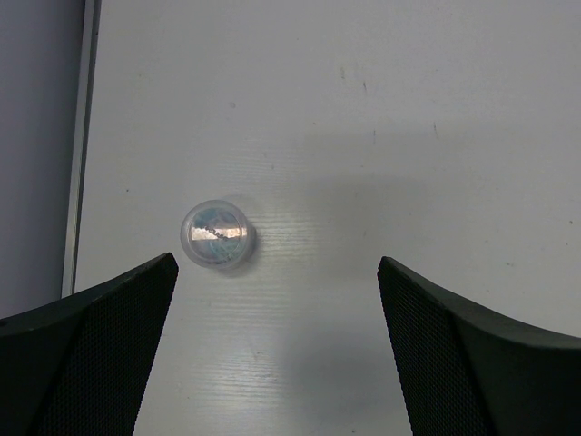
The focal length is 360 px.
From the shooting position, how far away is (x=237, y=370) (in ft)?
1.092

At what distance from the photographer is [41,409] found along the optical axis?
0.236 ft

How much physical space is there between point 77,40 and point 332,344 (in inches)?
17.79

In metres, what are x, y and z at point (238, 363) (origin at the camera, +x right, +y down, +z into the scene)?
(-0.048, 0.135, 0.334)

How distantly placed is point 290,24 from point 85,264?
1.104ft

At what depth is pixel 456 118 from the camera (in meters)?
0.371

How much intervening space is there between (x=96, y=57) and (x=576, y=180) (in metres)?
0.527

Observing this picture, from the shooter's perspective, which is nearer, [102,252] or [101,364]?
[101,364]

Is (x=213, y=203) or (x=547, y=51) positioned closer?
(x=213, y=203)

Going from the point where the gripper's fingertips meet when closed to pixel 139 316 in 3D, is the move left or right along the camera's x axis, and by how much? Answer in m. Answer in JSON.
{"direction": "left", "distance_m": 0.043}

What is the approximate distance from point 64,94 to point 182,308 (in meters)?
0.278

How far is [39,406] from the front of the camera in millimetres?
71

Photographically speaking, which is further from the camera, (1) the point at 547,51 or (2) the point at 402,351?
(1) the point at 547,51

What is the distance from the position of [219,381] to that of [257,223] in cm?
15.4

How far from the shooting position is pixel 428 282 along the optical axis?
11.3cm

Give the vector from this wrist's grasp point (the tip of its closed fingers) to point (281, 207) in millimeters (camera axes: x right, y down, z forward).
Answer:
(-1, -30, 209)

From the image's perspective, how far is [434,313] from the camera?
9.2cm

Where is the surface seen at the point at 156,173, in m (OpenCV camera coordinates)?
(-0.138, -0.049, 0.368)

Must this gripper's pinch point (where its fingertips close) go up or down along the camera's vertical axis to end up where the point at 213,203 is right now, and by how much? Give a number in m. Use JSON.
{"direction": "up", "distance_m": 0.032}

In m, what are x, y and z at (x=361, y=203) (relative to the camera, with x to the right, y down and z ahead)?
(0.073, -0.016, 0.357)

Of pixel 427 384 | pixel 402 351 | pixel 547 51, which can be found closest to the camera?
pixel 427 384

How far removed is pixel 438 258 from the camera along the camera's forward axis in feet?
1.135

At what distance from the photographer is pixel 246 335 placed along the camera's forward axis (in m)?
0.338

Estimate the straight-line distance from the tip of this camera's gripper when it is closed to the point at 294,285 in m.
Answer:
0.201

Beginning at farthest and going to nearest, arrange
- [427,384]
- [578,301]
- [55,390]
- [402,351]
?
[578,301] > [402,351] > [427,384] > [55,390]

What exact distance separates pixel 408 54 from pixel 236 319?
1.092 feet

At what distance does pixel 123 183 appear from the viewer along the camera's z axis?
0.367 metres
